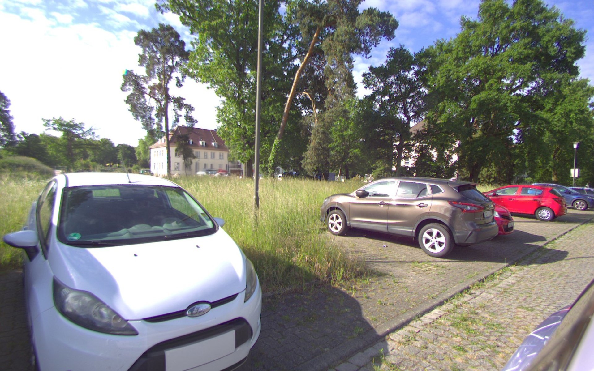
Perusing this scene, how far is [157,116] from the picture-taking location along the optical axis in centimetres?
4477

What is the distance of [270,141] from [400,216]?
29.8 meters

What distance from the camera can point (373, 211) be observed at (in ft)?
24.3

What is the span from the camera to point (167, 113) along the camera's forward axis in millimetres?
43158

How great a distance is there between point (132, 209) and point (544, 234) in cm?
1093

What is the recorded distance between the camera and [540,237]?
8.61 metres

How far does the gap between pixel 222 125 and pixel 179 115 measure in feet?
42.2

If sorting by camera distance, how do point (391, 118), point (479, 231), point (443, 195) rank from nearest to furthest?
point (479, 231) → point (443, 195) → point (391, 118)

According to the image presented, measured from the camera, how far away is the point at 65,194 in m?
2.80

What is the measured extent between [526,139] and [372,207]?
40307 millimetres

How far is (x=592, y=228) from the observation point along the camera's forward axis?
11.1 m

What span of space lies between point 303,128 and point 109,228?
89.7 ft

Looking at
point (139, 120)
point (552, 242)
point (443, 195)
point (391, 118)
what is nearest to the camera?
point (443, 195)

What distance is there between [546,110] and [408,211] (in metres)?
41.3

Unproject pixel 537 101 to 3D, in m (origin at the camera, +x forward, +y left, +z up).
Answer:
(44.33, -35.29, 11.12)

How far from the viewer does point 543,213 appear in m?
13.2

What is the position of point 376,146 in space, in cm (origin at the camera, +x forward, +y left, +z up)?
(3764, -1023, 425)

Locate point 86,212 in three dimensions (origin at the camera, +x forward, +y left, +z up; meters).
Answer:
(3.58, 2.41, -0.35)

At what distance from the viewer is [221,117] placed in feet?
111

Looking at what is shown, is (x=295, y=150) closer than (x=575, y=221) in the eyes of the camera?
No

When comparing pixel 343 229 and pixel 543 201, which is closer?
pixel 343 229

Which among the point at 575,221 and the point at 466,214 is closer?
the point at 466,214

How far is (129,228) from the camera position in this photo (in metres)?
3.79
